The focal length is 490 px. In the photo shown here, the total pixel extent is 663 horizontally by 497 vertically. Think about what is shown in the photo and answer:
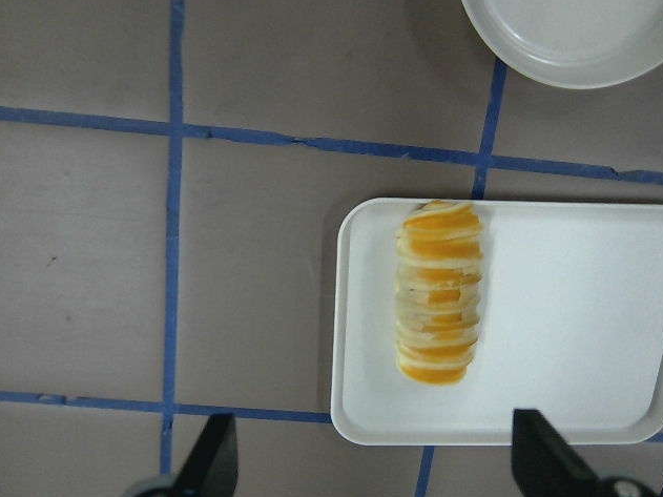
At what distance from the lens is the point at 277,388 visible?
42.7 cm

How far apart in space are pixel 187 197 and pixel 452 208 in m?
0.202

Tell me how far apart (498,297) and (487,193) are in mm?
89

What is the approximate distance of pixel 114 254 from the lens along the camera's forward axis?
1.282ft

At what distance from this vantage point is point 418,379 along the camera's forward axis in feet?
1.268

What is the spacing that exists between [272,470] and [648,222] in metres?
0.389

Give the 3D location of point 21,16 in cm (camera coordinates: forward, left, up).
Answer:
(34.2, 21.8, 16.3)

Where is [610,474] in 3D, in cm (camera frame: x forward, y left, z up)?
(46.2, -26.7, -21.6)

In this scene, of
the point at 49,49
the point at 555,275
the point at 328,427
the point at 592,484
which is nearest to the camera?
the point at 592,484

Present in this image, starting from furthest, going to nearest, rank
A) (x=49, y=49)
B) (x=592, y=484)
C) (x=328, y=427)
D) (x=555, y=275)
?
(x=328, y=427), (x=555, y=275), (x=49, y=49), (x=592, y=484)

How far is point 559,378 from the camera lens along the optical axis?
431 mm

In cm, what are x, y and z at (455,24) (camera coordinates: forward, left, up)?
(35.2, -9.0, 16.2)

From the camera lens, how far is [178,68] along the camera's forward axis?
0.355 m

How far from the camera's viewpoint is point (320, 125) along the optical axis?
36.9cm

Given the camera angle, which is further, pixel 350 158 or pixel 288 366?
pixel 288 366

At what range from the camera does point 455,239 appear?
355 millimetres

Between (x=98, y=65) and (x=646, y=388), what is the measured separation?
52.9cm

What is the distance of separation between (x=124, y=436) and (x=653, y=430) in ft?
1.576

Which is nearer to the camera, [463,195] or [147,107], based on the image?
[147,107]

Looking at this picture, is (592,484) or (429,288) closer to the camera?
(592,484)

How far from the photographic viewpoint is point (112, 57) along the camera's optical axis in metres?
0.351

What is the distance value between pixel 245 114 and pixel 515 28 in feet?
0.669

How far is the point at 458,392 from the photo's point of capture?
43.2cm
